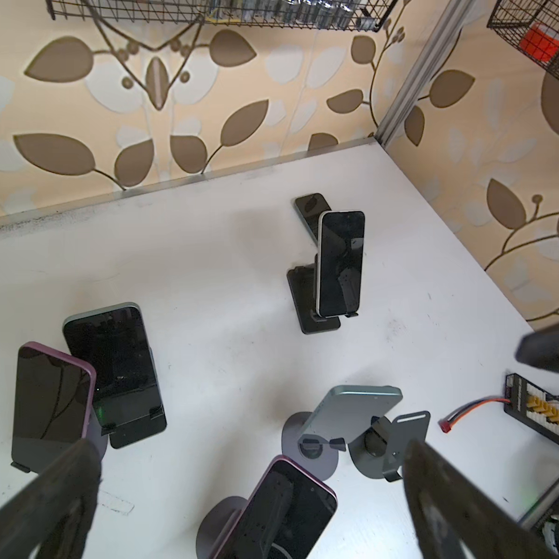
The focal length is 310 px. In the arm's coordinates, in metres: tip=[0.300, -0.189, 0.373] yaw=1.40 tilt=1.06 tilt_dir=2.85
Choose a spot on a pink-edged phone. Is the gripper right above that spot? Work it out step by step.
Pink-edged phone: at (51, 402)
Spot straight below the gripper: (194, 486)
Gap right in the picture ≈ -0.144 m
Gap up in the picture ≈ 0.058 m
Picture right, in the arm's axes = (cos(yaw), sin(yaw)) = (cos(1.40), sin(1.40)) = (0.170, 0.985)
Picture up, in the arm's axes = (-sin(yaw), cos(yaw)) = (-0.985, 0.170)
Move = gap right · picture right + gap up · picture up = -0.144 · (0.170, 0.985) + 0.058 · (-0.985, 0.170) = (-0.082, -0.132) m
Goal = tip + move = (0.300, -0.189) + (-0.082, -0.132) = (0.218, -0.321) m
Length of the move = √((-0.082)² + (-0.132)²) = 0.155 m
Lined up (within 0.02 m)? 0.155 ≥ 0.02, so no
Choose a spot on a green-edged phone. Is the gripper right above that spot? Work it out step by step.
Green-edged phone: at (116, 367)
Spot straight below the gripper: (194, 486)
Gap right in the picture ≈ -0.096 m
Gap up in the picture ≈ 0.096 m
Picture right, in the arm's axes = (cos(yaw), sin(yaw)) = (cos(1.40), sin(1.40)) = (0.170, 0.985)
Picture up, in the arm's axes = (-sin(yaw), cos(yaw)) = (-0.985, 0.170)
Move = gap right · picture right + gap up · picture up = -0.096 · (0.170, 0.985) + 0.096 · (-0.985, 0.170) = (-0.111, -0.078) m
Goal = tip + move = (0.300, -0.189) + (-0.111, -0.078) = (0.189, -0.267) m
Length of the move = √((-0.111)² + (-0.078)²) = 0.136 m
Lined up (within 0.02 m)? 0.136 ≥ 0.02, so no
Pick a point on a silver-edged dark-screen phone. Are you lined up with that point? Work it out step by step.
Silver-edged dark-screen phone: at (338, 262)
Spot straight below the gripper: (194, 486)
Gap right in the picture ≈ 0.173 m
Gap up in the picture ≈ 0.254 m
Picture right, in the arm's axes = (cos(yaw), sin(yaw)) = (cos(1.40), sin(1.40)) = (0.170, 0.985)
Picture up, in the arm's axes = (-sin(yaw), cos(yaw)) = (-0.985, 0.170)
Move = gap right · picture right + gap up · picture up = 0.173 · (0.170, 0.985) + 0.254 · (-0.985, 0.170) = (-0.221, 0.214) m
Goal = tip + move = (0.300, -0.189) + (-0.221, 0.214) = (0.079, 0.025) m
Length of the move = √((-0.221)² + 0.214²) = 0.308 m
Lined up (within 0.02 m)? 0.308 ≥ 0.02, so no
